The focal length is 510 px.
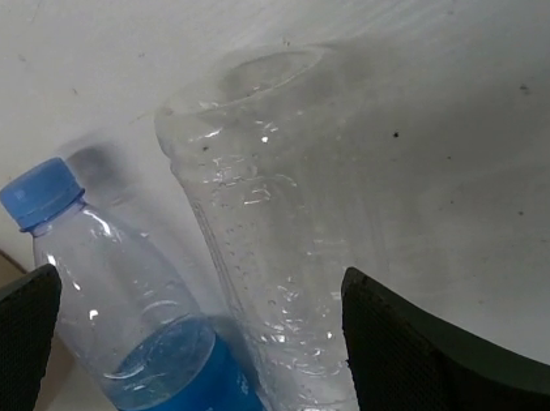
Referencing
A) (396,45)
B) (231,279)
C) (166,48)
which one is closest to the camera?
(396,45)

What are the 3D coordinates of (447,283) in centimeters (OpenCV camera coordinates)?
(7.2, 3.3, 22.1)

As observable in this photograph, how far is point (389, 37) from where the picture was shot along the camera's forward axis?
17.6 centimetres

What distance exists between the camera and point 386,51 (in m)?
0.179

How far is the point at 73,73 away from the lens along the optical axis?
217 millimetres

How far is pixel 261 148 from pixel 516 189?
9.5 cm

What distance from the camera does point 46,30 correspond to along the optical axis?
0.687ft

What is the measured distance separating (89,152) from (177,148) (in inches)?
1.97

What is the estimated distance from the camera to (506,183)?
0.192 metres

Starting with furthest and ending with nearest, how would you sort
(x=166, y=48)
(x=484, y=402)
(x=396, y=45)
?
1. (x=166, y=48)
2. (x=396, y=45)
3. (x=484, y=402)

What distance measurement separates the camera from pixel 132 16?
0.196 metres

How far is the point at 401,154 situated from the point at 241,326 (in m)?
0.125

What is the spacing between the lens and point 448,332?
9.9 cm

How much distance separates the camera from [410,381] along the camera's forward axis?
0.313 feet

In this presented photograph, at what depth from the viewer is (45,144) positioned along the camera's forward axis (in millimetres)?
243

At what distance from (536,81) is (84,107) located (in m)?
0.177

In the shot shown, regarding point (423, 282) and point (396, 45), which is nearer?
point (396, 45)

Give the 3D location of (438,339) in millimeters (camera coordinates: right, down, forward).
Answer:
(29, 24, 94)

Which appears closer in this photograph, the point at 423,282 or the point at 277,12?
the point at 277,12

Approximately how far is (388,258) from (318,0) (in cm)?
10.8

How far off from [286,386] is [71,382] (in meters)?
0.190

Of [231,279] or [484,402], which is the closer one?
[484,402]

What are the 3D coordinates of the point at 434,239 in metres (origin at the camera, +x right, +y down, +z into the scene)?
(0.063, 0.014, 0.212)
